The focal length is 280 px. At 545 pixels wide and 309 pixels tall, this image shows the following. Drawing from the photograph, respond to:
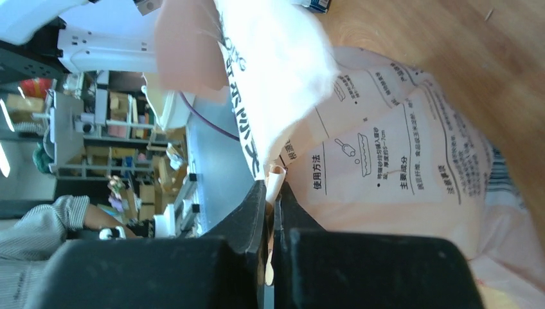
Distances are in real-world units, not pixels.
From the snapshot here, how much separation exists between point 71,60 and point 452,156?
532 mm

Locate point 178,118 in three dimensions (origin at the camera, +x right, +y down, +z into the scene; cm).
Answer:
(-34.1, -12.9, 103.7)

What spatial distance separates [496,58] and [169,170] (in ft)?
10.690

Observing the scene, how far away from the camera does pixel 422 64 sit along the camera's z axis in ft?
0.869

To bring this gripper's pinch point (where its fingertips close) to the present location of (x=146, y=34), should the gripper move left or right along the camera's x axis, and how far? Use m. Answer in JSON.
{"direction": "left", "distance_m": 0.203}

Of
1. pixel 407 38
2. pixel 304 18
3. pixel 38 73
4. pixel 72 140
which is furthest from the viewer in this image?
pixel 72 140

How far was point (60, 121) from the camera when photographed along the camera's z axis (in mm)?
701

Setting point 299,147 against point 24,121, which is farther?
point 24,121

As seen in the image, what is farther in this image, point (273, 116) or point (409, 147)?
point (409, 147)

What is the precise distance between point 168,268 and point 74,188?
4769mm

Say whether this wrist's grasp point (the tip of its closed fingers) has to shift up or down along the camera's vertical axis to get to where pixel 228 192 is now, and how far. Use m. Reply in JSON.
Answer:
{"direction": "down", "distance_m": 0.077}

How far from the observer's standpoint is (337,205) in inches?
5.76

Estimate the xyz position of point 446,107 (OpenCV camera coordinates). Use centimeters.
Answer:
(11.9, -3.0, 18.4)

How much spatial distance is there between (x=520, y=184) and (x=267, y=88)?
0.667ft

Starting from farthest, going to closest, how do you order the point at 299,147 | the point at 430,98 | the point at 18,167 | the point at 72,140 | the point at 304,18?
the point at 18,167 → the point at 72,140 → the point at 430,98 → the point at 299,147 → the point at 304,18

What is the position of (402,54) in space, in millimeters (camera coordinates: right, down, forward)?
(138, -102, 285)

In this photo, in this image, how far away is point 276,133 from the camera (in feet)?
0.381

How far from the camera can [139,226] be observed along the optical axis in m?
1.039

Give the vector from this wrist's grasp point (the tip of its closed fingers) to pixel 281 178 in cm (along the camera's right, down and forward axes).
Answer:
(1.1, -0.7, -3.6)

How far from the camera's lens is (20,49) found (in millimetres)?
408

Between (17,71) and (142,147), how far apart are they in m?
4.170

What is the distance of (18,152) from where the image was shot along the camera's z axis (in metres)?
3.856

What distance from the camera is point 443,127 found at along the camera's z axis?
17.6 centimetres

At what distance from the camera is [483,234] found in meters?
0.175

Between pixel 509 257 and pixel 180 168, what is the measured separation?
283.5cm

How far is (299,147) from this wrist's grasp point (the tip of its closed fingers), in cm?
3.1
